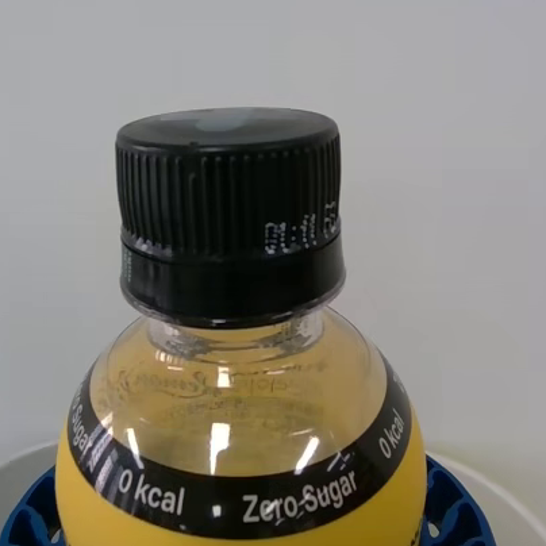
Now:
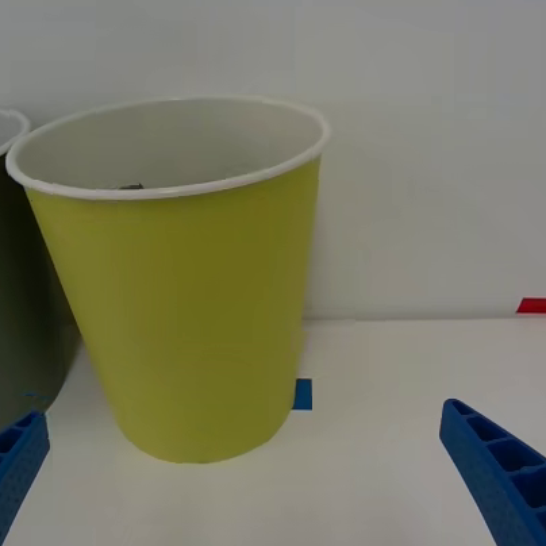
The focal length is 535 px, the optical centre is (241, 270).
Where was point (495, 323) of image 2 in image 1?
out of view
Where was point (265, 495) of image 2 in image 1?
out of view
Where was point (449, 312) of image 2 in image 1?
out of view
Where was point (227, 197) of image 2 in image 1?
out of view
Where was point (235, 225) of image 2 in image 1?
out of view
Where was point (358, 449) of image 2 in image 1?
out of view
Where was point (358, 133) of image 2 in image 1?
out of view
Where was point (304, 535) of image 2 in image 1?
out of view
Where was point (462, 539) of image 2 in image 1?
out of view
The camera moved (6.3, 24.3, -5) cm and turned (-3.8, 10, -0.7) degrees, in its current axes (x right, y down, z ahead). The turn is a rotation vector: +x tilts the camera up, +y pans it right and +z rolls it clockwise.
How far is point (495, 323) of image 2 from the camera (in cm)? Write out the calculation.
In image 1: out of view, so can't triangulate
Depth ≈ 52.5 cm
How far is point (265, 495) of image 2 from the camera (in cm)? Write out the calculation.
In image 1: out of view, so can't triangulate
Depth ≈ 37.0 cm
